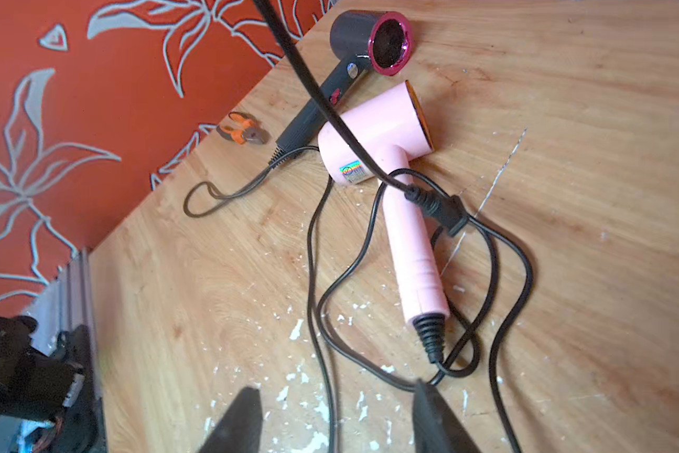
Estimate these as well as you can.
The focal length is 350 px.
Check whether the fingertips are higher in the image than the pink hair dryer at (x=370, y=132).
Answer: nope
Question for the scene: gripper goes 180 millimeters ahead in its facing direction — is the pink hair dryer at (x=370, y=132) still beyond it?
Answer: yep
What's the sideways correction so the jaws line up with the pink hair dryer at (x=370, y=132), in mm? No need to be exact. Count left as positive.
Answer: -29
